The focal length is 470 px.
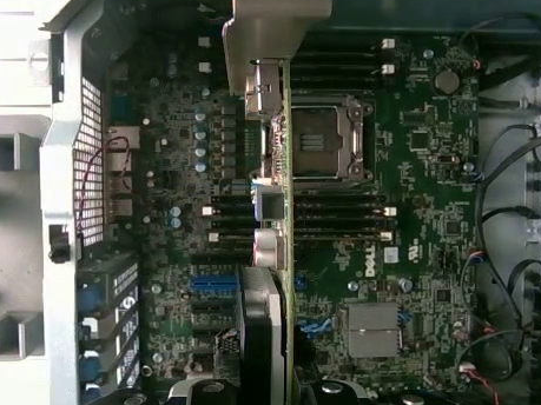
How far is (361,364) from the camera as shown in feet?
1.30

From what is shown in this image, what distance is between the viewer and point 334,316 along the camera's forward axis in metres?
0.39

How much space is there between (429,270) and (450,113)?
134 millimetres

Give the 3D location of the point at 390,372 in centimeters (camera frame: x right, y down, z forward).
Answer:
(10.3, 14.6, 40.0)

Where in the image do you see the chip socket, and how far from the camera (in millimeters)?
(321,139), 388 millimeters

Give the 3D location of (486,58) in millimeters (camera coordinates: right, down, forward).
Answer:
(187, -126, 416)

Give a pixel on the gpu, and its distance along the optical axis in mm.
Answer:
(262, 339), 130 mm

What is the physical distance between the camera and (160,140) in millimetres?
375

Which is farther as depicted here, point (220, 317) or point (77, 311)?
point (220, 317)

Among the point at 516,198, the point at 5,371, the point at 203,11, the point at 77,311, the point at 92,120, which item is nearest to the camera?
the point at 77,311

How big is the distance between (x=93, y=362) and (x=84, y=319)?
0.03m

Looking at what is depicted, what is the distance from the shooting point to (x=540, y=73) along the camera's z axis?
42.1cm

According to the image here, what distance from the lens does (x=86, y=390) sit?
26.2 centimetres

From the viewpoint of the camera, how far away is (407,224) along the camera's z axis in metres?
0.40

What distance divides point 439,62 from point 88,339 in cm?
34.5

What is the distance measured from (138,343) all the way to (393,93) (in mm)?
297

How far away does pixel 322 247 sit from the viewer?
39.2cm

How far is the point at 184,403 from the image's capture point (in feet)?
0.34

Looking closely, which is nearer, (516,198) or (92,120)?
(92,120)
